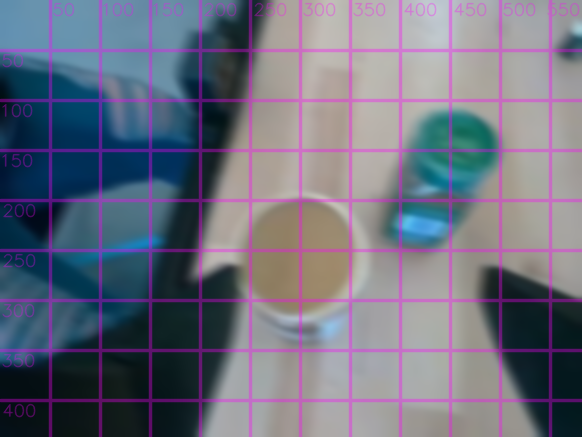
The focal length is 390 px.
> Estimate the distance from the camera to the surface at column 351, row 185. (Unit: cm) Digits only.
30.7
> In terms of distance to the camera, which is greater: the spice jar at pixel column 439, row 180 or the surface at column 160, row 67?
surface at column 160, row 67
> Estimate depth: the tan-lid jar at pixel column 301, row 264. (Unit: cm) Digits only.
17.3
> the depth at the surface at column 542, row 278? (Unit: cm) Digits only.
26.9
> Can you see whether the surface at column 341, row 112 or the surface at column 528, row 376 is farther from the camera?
surface at column 341, row 112
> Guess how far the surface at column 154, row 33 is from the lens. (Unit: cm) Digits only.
152.0
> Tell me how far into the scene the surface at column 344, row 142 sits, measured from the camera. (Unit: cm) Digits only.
32.3
